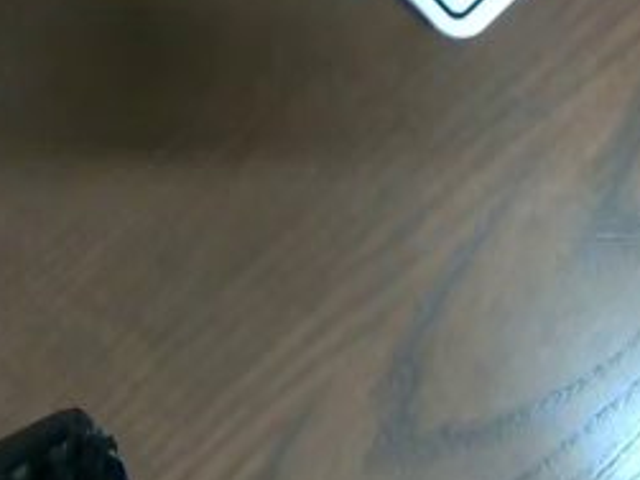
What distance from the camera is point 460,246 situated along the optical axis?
12.09 inches

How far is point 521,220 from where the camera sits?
30.3 centimetres

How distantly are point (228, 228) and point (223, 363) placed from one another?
49mm

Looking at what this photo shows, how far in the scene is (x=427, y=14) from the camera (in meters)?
0.291

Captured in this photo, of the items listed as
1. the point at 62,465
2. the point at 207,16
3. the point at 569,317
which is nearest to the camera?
the point at 62,465

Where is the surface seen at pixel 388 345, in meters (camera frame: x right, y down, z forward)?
(0.026, 0.039, 0.313)

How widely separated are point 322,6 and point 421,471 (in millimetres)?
176

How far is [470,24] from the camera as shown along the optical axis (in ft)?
0.951

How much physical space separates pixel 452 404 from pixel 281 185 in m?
0.103

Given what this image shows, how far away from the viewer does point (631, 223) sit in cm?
29.6

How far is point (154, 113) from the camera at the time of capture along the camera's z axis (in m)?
0.325

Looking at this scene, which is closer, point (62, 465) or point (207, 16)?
point (62, 465)

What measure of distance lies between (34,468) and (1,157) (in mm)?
264

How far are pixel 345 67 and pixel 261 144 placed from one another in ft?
0.138

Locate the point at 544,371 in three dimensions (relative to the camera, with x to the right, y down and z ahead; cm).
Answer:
(8.3, 4.9, 30.3)

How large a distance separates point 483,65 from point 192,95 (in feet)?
0.355

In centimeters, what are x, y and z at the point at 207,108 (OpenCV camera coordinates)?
(-3.9, -4.9, 32.2)

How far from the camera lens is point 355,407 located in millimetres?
315

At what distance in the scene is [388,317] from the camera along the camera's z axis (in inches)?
12.30

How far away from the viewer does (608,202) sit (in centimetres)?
29.7

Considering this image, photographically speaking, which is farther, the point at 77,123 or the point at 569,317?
the point at 77,123

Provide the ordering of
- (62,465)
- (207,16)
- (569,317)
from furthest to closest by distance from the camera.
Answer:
(207,16) → (569,317) → (62,465)
